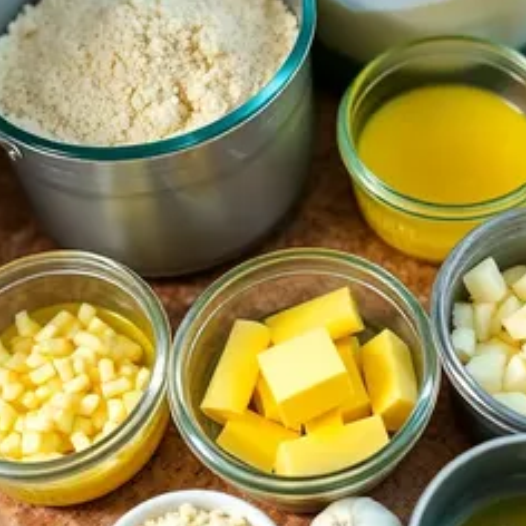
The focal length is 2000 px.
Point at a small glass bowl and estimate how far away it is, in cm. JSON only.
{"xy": [259, 304], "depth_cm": 83.5}
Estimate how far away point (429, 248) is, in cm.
84.8
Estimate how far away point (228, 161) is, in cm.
81.3
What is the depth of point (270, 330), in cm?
81.6
